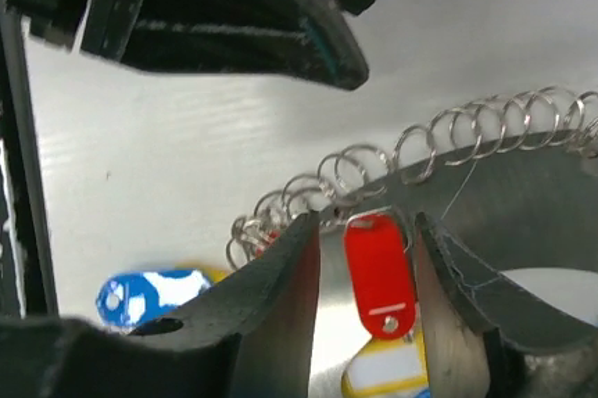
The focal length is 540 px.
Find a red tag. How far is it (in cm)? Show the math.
Position in the image: (380, 279)
Edge pixels: (369, 214), (391, 339)
Size in the image = √((391 − 369)² + (339 − 214)²) = 127 px
Physical size ≈ 4.9 cm
Distance = focal length × physical size ÷ size in the image = 540 × 4.9 ÷ 127 = 20.8 cm
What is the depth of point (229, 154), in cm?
23.0
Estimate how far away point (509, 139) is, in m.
0.214
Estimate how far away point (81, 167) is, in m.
0.240
